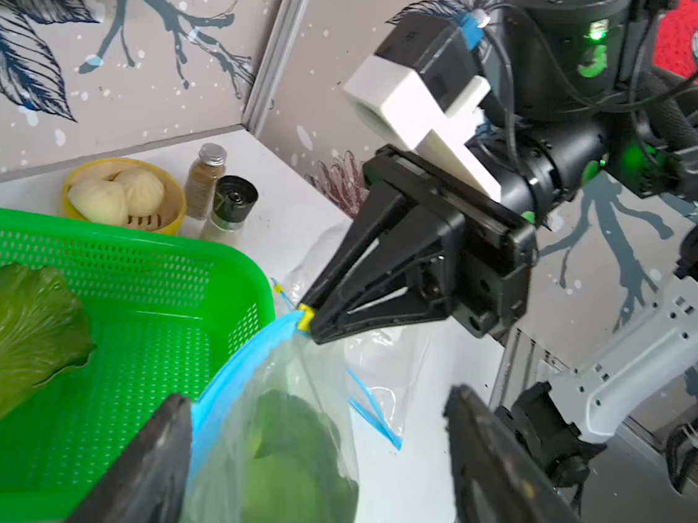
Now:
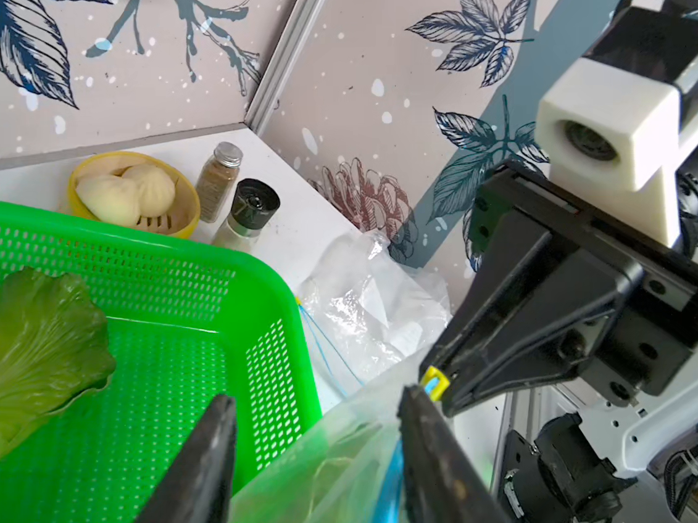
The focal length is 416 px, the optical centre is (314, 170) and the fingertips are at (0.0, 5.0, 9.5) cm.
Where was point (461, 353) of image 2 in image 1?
[330, 294]
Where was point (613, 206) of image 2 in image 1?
[450, 170]
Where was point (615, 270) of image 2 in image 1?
[439, 219]
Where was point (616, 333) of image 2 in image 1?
[466, 275]
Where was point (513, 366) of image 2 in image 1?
[382, 305]
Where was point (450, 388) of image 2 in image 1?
[314, 319]
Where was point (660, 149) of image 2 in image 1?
[422, 117]
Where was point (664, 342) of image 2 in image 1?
[490, 276]
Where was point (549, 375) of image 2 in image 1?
[417, 313]
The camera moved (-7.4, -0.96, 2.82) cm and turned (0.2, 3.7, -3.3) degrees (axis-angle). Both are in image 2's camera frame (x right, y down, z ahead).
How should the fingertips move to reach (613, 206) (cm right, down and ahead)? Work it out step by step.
In image 1: (450, 170)
Lens distortion: small
Corrected for the turn = (450, 170) rotated by (-0.2, -3.7, 3.3) degrees = (421, 178)
Parallax in x = 421 - 613 = -192 px
Pixels from centre = 421 - 314 = 107 px
Depth = (focal length * move right - pixels from centre * move ahead) / parallax = (416 * (-7.4) - 107 * 2.82) / (-192) = (-3078.4 - 301.74) / (-192) = -3380.14 / (-192) = 17.6 cm
Right of the camera = (x - centre x) * depth / focal length = (613 - 314) * 17.6 / 416 = 12.7 cm
Down from the camera = (y - centre y) * depth / focal length = (206 - 170) * 17.6 / 416 = 1.5 cm
Offset = (right, down, depth) - fingertips = (12.7, 1.5, 17.6) - (0.0, 5.0, 9.5) = (12.7, -3.5, 8.1) cm
Between the fingers? no
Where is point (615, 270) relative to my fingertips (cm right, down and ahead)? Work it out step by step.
In image 1: (439, 219)
Lens distortion: small
Corrected for the turn = (439, 219) rotated by (-0.2, -3.7, 3.3) degrees = (407, 226)
Parallax in x = 407 - 615 = -208 px
Pixels from centre = 407 - 314 = 93 px
Depth = (focal length * move right - pixels from centre * move ahead) / parallax = (416 * (-7.4) - 93 * 2.82) / (-208) = (-3078.4 - 262.26) / (-208) = -3340.66 / (-208) = 16.1 cm
Right of the camera ~ 11.7 cm
Down from the camera ~ 3.6 cm
Offset = (right, down, depth) - fingertips = (11.7, 3.6, 16.1) - (0.0, 5.0, 9.5) = (11.7, -1.4, 6.6) cm
Between the fingers? no
